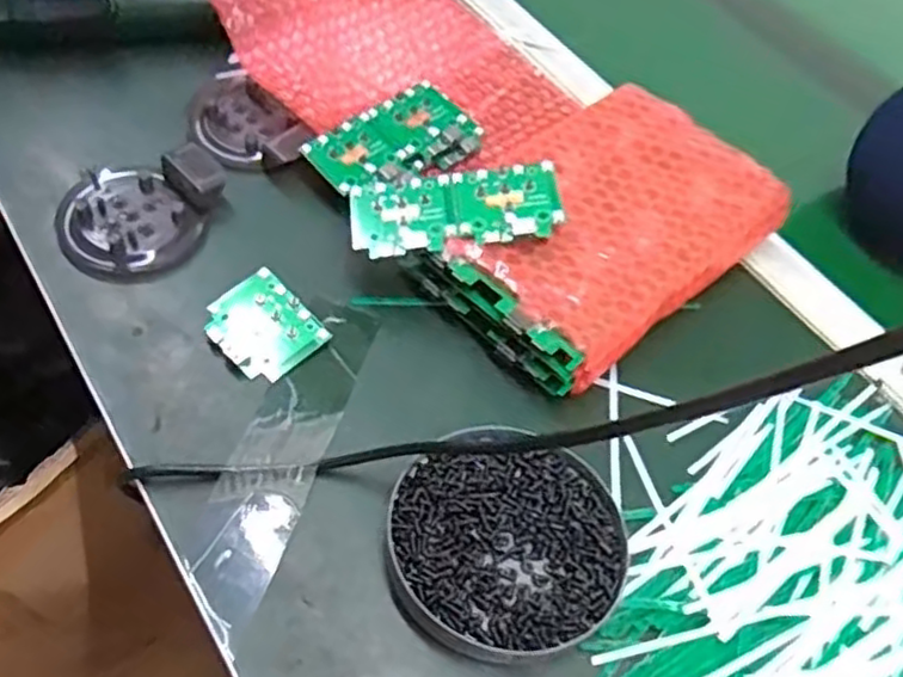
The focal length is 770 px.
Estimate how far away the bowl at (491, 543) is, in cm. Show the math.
Opposite edges: (384, 557), (629, 556)
Physical span ≈ 11.8 cm
Span in pixels = √((629 − 384)² + (557 − 556)²) = 245 px
Distance from the camera = focal length × physical span ÷ span in pixels = 770 × 11.8 ÷ 245 = 37.1 cm
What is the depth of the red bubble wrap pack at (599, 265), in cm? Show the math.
Opposite edges: (476, 333), (710, 130)
Physical span ≈ 18.8 cm
Span in pixels = √((710 − 476)² + (333 − 130)²) = 310 px
Distance from the camera = focal length × physical span ÷ span in pixels = 770 × 18.8 ÷ 310 = 46.7 cm
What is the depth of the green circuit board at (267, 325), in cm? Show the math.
Opposite edges: (228, 290), (299, 364)
Physical span ≈ 5.8 cm
Span in pixels = √((299 − 228)² + (364 − 290)²) = 103 px
Distance from the camera = focal length × physical span ÷ span in pixels = 770 × 5.8 ÷ 103 = 43.4 cm
